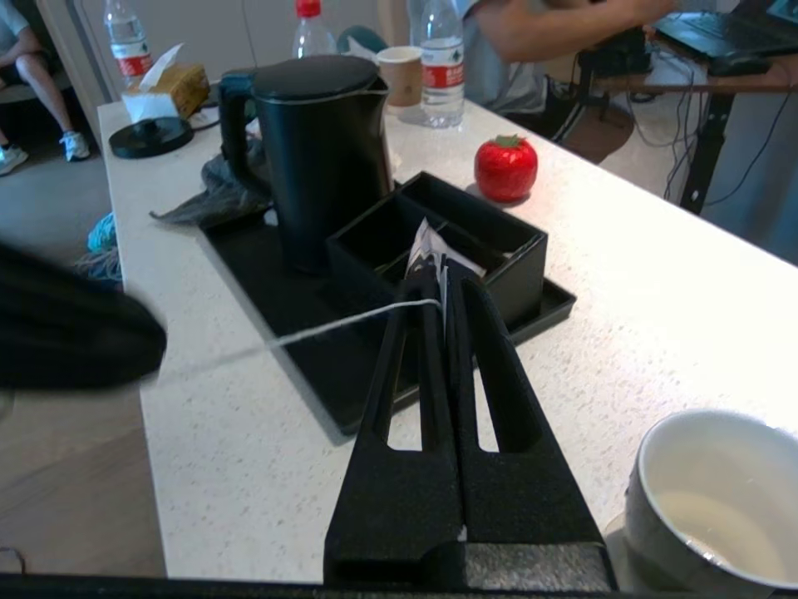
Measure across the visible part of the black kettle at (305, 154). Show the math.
Actual size ≈ 20.5 cm
Edge pixels: (302, 59), (310, 272)
Size in the image = sqrt((310 - 302)^2 + (272 - 59)^2) = 213 px
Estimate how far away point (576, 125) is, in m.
1.320
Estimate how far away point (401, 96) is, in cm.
88.7
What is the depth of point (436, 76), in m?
0.799
